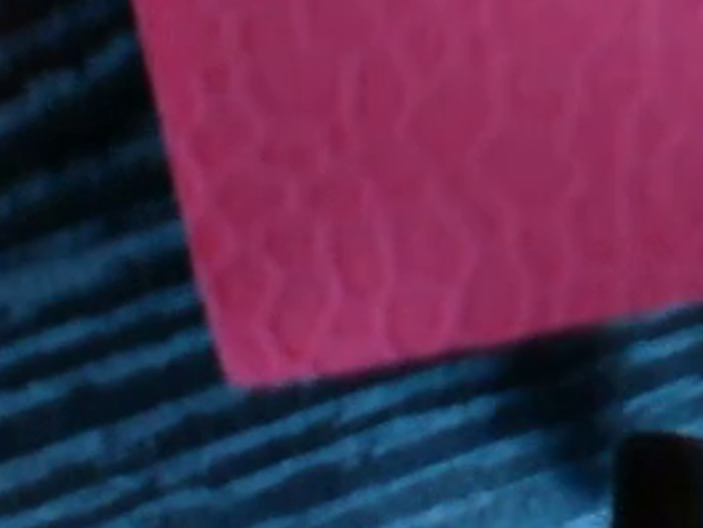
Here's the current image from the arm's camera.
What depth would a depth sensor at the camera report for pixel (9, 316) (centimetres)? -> roughly 12.8 cm
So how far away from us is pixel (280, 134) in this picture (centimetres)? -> roughly 9.1 cm
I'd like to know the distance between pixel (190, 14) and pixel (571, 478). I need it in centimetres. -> roughly 5.9 cm
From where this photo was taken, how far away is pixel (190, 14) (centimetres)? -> roughly 8.9 cm
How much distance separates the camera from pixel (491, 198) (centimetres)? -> roughly 9.1 cm
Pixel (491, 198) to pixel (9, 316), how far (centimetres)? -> roughly 5.1 cm
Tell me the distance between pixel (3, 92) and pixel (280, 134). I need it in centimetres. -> roughly 4.0 cm
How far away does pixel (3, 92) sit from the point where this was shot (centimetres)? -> roughly 12.3 cm
